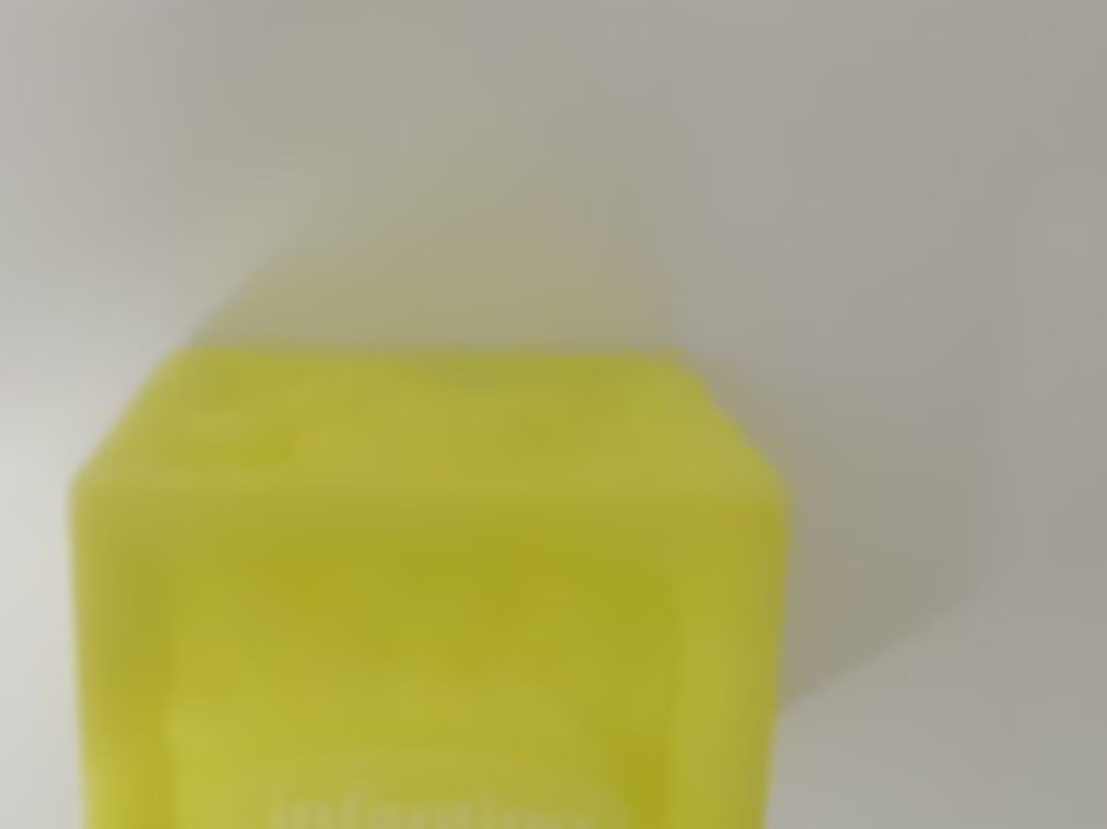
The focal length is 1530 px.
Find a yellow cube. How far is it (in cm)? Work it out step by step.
Location: (431, 612)
Edge pixels: (86, 727), (766, 736)
Span in pixels = sqrt((766 - 86)^2 + (736 - 727)^2) = 680 px
True span: about 5.2 cm
Depth = focal length * true span / span in pixels = 1530 * 5.2 / 680 = 11.7 cm
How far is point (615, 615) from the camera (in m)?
0.115
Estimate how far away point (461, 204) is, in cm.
15.9
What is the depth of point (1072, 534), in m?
0.171
